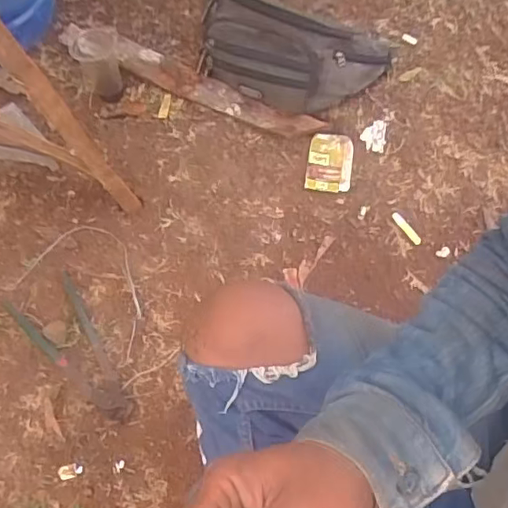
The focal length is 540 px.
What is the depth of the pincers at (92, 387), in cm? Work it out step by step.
Edges: (62, 276), (131, 413)
True size ≈ 19.7 cm
Size in the image = sqrt((131 - 62)^2 + (413 - 276)^2) = 153 px
Distance from the camera = focal length * true size / size in the image = 540 * 19.7 / 153 = 69.5 cm
